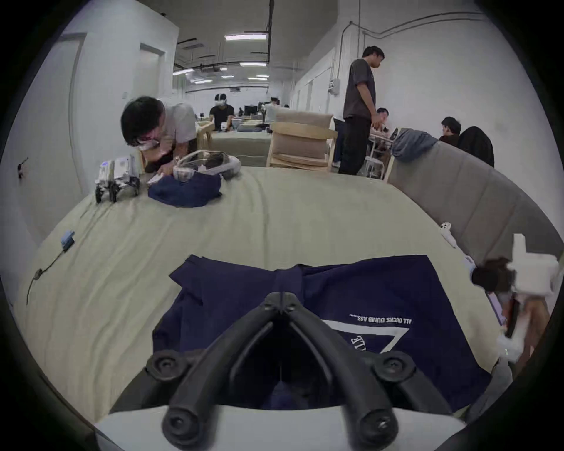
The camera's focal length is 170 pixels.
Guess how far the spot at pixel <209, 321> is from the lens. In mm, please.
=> 208
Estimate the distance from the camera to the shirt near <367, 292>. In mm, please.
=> 279
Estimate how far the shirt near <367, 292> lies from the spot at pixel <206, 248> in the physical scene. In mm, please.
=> 350
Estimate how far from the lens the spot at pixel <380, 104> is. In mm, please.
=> 2304
